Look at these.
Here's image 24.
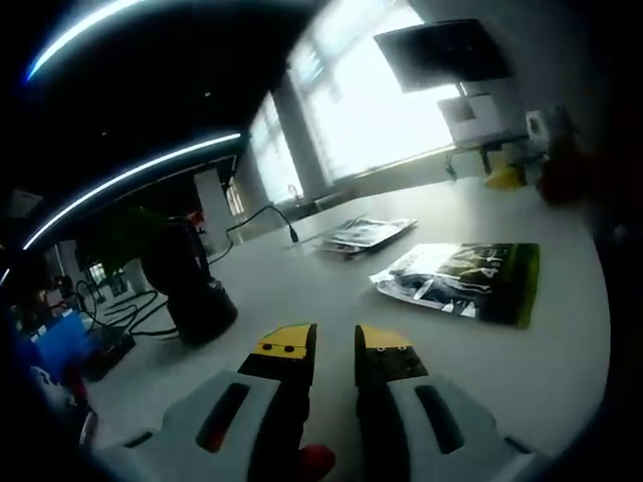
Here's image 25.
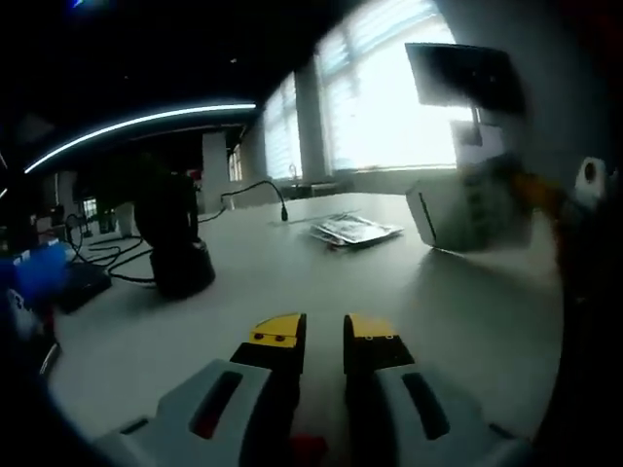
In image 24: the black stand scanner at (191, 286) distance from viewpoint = 8.2 in
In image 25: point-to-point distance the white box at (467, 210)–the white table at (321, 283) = 8.0 in
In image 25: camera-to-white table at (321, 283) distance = 9.7 in
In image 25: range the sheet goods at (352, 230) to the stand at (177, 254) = 12.6 in
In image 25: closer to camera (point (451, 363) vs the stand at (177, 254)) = Point (451, 363)
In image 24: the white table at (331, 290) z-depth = 10.5 in
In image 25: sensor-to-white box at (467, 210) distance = 7.9 in
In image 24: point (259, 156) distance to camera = 137.6 in
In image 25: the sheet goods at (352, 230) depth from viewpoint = 16.3 in
